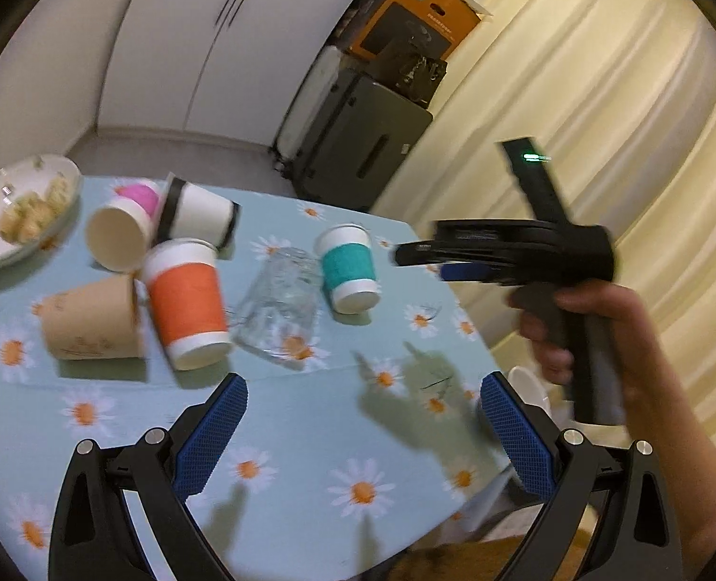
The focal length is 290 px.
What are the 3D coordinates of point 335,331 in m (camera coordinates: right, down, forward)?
(-0.026, 0.047, 0.334)

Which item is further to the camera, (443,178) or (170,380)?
(443,178)

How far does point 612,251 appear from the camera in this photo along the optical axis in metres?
0.126

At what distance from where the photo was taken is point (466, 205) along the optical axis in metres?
1.058

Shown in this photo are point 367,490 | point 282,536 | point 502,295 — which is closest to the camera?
point 282,536

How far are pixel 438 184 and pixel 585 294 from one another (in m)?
1.128

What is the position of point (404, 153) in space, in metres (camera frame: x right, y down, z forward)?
(0.204, -0.611, 1.192)

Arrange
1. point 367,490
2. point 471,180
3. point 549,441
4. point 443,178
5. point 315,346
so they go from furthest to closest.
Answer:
point 443,178, point 471,180, point 315,346, point 367,490, point 549,441

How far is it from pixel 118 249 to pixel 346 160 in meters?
1.064

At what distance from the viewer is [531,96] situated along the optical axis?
0.764 meters

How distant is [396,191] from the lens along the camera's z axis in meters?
1.298

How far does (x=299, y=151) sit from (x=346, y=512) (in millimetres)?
1393

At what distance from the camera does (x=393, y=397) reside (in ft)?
1.021

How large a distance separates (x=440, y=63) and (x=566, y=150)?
63.5 centimetres

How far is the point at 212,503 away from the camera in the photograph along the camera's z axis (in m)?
0.155

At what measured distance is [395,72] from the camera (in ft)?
2.910

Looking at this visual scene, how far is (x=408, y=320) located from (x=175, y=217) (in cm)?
32.9

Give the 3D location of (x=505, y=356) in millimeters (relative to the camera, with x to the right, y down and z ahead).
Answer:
(504, 227, 894)

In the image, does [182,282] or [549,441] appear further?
[182,282]

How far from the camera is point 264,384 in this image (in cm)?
24.9

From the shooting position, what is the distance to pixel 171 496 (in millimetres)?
44

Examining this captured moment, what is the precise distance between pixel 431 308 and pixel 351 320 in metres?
0.166

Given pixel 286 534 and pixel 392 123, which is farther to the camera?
pixel 392 123
